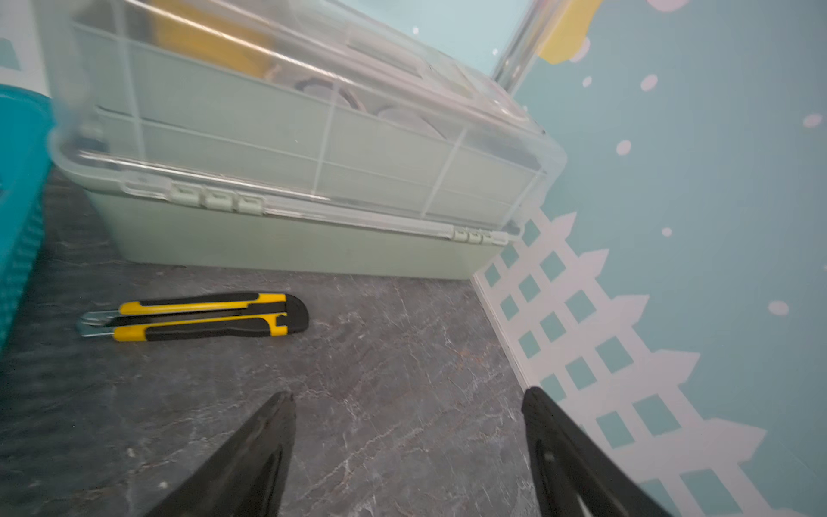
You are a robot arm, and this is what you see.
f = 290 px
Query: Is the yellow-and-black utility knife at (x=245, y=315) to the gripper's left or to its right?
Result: left
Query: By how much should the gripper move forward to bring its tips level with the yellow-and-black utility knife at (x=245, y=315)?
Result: 14.7 cm
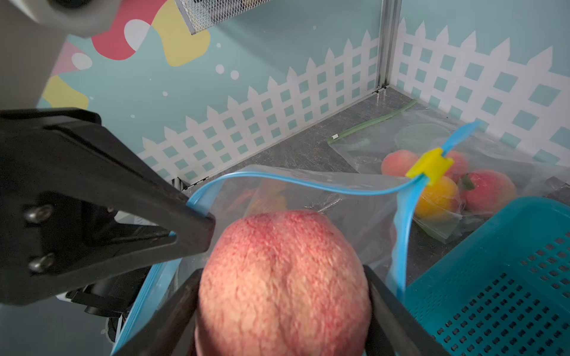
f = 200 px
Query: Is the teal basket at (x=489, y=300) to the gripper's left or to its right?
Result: right
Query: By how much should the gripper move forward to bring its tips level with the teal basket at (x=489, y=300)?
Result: 11.3 cm
